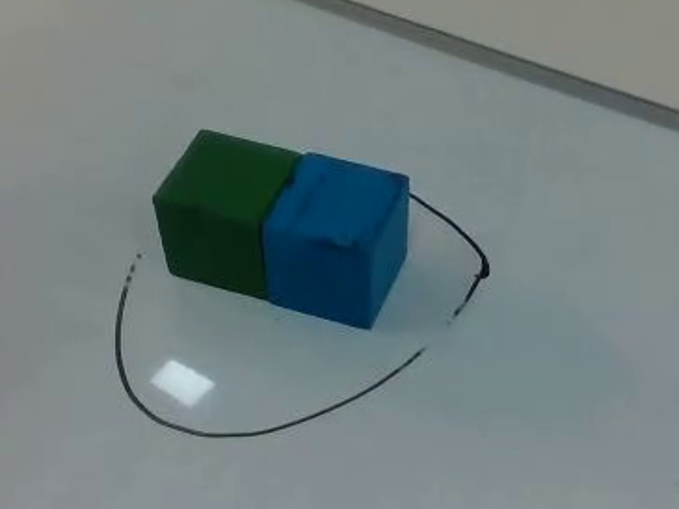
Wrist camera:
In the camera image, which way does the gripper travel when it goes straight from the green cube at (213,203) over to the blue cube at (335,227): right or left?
right
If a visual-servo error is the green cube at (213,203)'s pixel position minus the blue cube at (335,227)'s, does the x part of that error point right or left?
left
